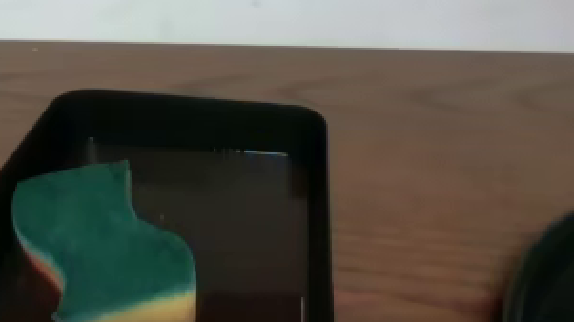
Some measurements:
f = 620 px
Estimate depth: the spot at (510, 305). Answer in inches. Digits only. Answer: 12.5
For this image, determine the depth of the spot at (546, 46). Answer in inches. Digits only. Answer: 25.2
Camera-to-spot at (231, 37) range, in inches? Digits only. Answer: 23.6
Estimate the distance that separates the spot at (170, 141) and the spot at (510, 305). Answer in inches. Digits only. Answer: 9.2
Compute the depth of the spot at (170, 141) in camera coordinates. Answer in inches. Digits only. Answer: 16.9
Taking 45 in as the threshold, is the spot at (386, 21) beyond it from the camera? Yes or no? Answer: No.
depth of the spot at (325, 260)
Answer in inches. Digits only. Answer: 12.4
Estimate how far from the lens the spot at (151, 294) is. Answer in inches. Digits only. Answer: 11.2
